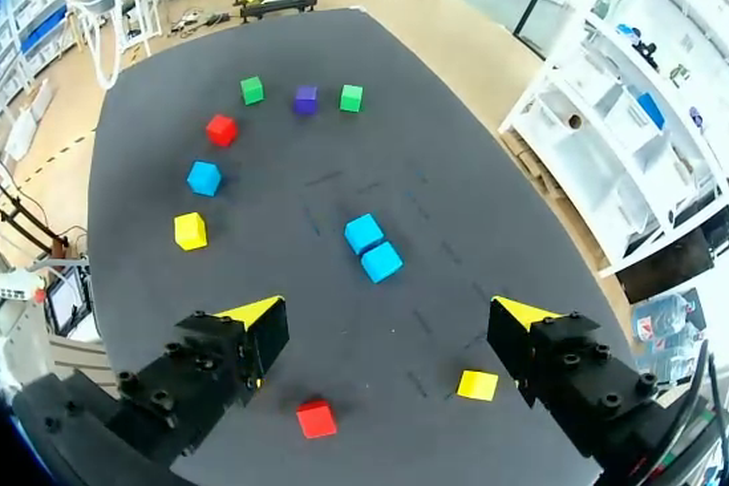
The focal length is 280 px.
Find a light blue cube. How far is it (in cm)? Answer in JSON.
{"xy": [364, 233], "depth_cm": 29.9}
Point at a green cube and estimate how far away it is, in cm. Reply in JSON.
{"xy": [352, 93], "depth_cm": 40.3}
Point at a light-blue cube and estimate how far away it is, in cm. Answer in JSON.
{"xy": [205, 178], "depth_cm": 27.7}
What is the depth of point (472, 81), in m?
1.947
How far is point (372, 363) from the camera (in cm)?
25.8
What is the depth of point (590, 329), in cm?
6.2
